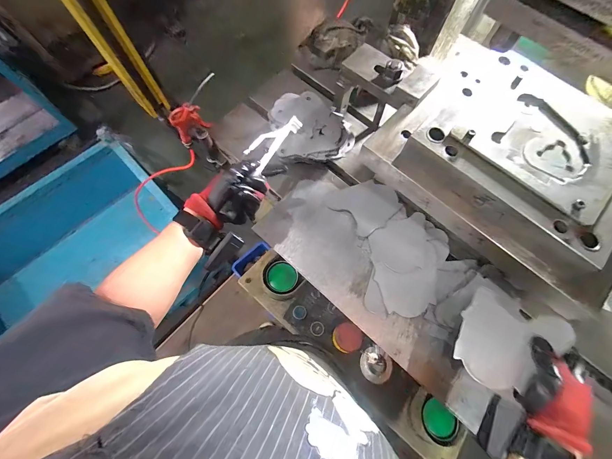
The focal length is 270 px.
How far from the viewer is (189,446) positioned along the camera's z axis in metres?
0.179

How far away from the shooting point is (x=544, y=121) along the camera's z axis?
450mm

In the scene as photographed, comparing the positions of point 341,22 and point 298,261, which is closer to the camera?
point 298,261

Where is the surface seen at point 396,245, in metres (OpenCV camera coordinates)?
(0.185, 0.034, 0.558)

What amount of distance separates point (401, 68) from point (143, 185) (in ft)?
3.153

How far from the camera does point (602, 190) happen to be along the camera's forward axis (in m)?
0.406

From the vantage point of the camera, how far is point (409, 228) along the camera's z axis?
22.45 inches

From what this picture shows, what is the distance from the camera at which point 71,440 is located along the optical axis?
15.0cm

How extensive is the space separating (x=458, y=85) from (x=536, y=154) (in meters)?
0.178

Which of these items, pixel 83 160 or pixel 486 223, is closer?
pixel 486 223

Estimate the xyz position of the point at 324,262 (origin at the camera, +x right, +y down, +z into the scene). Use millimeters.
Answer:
(39, 70, 575)

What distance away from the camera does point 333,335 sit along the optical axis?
1.921 feet

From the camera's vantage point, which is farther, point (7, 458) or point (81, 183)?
point (81, 183)

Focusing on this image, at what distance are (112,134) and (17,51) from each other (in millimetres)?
946

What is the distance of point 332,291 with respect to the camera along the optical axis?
0.551 m

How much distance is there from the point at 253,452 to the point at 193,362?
88mm

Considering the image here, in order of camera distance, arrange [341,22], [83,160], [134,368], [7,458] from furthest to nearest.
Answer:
[83,160], [341,22], [134,368], [7,458]

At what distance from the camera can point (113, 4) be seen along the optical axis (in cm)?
157.8

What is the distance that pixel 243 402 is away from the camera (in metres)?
0.222

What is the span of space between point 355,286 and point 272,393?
0.340 meters

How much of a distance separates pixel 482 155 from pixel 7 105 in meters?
2.303

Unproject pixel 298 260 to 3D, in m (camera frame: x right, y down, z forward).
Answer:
(-0.015, 0.066, 0.572)

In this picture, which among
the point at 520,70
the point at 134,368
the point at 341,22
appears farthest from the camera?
the point at 341,22
